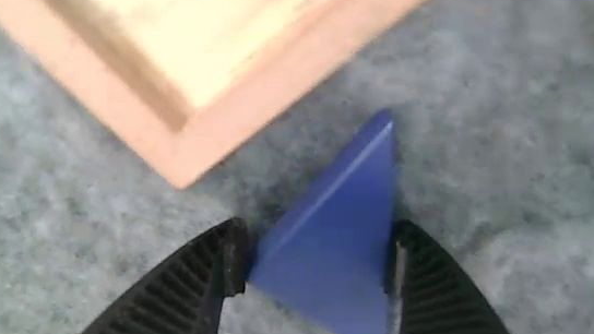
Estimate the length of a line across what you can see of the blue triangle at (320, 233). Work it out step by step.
True span ~ 2.8 cm
Endpoints: (269, 231), (388, 236)
Apparent span = sqrt((388 - 269)**2 + (236 - 231)**2) = 119 px
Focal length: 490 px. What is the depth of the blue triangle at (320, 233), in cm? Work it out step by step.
Distance = focal length * true span / apparent span = 490 * 2.8 / 119 = 11.5 cm
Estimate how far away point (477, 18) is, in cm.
10.4
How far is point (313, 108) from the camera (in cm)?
11.3
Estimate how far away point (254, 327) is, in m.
0.138
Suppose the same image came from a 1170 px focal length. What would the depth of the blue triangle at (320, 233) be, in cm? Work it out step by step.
Distance = focal length * true span / apparent span = 1170 * 2.8 / 119 = 27.5 cm
